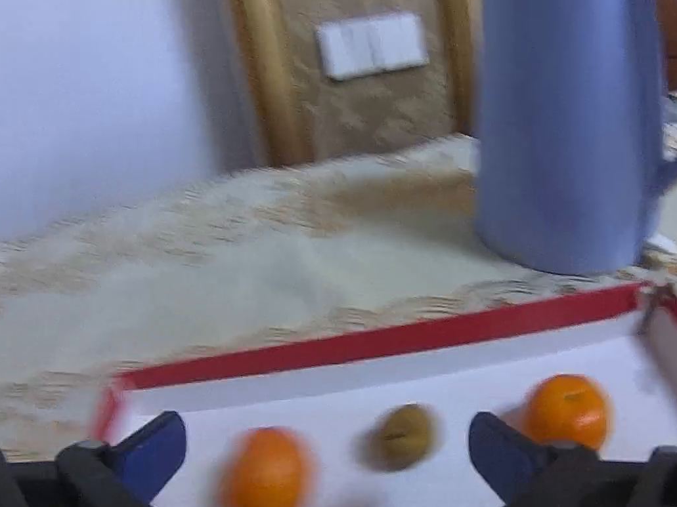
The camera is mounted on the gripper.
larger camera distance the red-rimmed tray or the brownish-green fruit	red-rimmed tray
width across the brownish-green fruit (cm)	3.2
